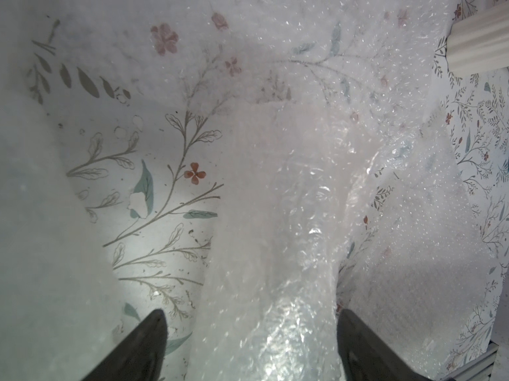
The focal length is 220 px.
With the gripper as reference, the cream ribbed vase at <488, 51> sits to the right.
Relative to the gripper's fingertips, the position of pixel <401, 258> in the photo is higher.
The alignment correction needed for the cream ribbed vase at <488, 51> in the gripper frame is 244mm to the right and 110mm up.
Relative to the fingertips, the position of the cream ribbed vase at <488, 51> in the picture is higher.
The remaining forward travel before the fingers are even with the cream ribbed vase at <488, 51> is 206mm.
